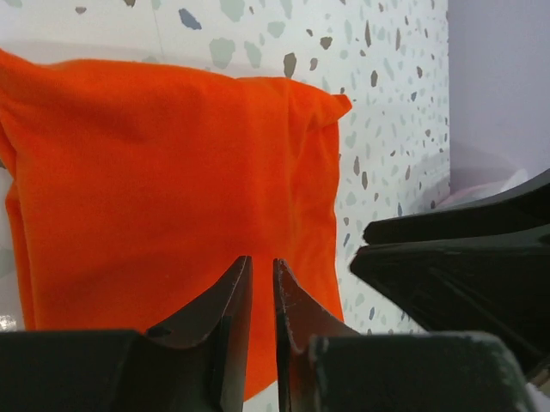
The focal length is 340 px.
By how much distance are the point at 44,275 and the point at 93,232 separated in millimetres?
26

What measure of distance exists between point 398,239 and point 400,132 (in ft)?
0.90

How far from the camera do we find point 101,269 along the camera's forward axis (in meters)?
0.16

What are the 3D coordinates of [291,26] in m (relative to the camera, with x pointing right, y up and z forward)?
(0.009, 0.146, 0.267)

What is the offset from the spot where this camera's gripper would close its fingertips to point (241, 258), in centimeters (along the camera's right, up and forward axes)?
(-0.8, 0.3, -0.7)

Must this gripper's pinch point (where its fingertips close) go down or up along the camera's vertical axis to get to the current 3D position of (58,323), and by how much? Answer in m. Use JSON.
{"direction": "down", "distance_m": 0.026}

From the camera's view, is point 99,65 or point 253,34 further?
point 253,34

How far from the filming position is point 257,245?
0.21 m

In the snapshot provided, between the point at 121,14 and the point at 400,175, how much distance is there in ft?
1.18

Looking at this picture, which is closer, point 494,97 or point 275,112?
point 275,112

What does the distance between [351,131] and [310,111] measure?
0.13 metres

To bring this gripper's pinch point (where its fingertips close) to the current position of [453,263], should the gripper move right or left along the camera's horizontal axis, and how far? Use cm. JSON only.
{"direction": "right", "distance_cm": 8.1}

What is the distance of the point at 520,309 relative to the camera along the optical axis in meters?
0.13

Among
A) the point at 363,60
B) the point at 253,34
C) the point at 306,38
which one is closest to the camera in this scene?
the point at 253,34

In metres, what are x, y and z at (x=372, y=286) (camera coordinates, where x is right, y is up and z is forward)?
(0.044, -0.037, 0.161)

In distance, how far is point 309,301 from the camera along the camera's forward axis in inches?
3.72

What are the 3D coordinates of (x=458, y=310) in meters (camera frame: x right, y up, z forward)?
(0.078, -0.044, 0.145)

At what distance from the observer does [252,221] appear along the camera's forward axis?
198 millimetres

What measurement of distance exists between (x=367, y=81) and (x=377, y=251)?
25.7 centimetres

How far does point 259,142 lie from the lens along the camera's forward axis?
7.51 inches

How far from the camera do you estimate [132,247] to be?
0.546 feet

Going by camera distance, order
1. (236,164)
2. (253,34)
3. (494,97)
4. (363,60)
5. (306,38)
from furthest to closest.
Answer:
(494,97) → (363,60) → (306,38) → (253,34) → (236,164)

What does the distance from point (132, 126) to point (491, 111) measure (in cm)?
59.3

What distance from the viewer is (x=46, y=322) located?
5.64 inches

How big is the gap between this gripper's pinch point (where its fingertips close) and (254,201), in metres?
0.06

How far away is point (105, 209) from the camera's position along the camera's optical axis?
6.15 inches

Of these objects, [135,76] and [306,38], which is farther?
[306,38]
